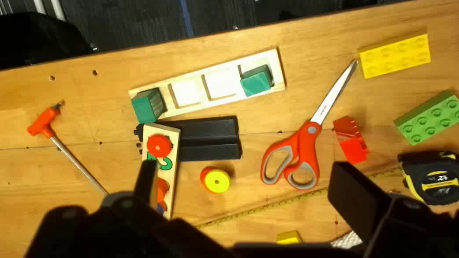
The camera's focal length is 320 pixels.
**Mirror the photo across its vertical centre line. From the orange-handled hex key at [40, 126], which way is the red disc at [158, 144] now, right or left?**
left

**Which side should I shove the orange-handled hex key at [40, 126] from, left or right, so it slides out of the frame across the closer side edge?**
right

